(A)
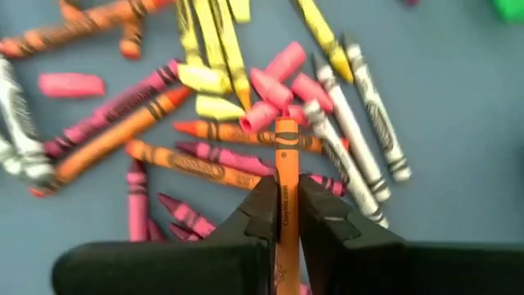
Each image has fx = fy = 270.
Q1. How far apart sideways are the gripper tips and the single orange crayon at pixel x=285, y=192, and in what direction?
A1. 2 millimetres left

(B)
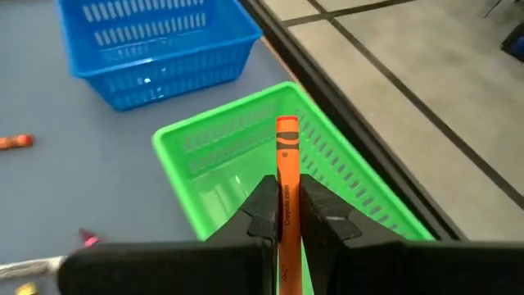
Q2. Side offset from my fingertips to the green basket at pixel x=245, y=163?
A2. 24 millimetres left

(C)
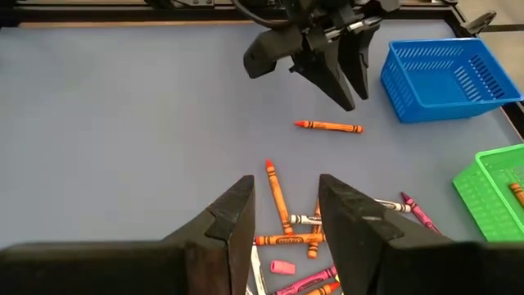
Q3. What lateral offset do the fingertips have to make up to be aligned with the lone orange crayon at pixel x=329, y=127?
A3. 80 millimetres right

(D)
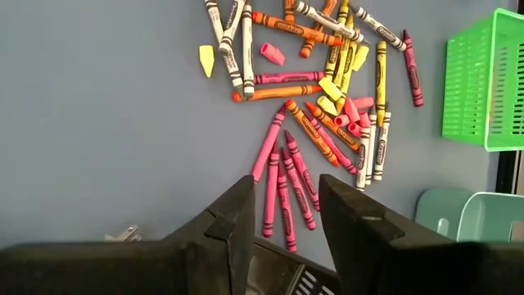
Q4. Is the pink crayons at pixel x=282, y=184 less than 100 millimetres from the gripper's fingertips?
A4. No

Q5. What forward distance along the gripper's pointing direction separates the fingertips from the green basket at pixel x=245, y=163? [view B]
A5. Approx. 111 millimetres

